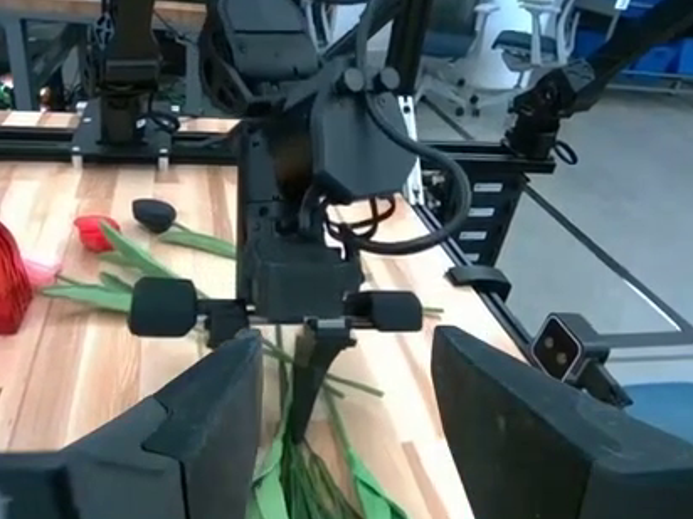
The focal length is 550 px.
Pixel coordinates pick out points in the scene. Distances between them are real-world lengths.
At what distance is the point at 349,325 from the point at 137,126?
0.479 metres

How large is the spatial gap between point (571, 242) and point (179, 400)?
278.1 cm

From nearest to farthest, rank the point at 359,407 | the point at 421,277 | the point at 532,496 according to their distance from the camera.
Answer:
the point at 532,496, the point at 359,407, the point at 421,277

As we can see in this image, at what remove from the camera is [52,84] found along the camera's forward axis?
6.831ft

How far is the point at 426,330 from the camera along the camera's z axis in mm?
495

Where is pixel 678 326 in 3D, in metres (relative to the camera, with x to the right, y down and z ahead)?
(1.239, 0.252, 2.132)

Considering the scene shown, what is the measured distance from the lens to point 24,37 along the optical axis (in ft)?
5.553

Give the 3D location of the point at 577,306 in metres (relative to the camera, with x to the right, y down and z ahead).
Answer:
(0.888, 0.182, 2.178)

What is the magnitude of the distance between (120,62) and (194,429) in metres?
0.647

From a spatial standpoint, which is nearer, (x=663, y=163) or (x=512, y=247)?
(x=512, y=247)

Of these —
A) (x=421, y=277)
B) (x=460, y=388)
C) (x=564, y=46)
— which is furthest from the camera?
(x=564, y=46)

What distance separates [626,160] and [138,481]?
409.9 centimetres

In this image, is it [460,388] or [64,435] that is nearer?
[460,388]

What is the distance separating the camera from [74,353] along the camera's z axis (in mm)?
399

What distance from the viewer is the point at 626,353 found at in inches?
77.42

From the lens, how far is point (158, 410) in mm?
68

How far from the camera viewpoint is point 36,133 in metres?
0.692

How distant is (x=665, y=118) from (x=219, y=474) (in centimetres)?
547.3

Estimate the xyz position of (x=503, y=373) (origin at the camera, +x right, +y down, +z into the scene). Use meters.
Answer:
(0.023, 0.017, 0.084)

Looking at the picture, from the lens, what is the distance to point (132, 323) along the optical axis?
30.8cm

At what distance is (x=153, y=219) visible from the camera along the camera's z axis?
1.793 feet

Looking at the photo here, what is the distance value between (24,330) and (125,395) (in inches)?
4.43

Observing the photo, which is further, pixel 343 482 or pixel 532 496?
pixel 343 482
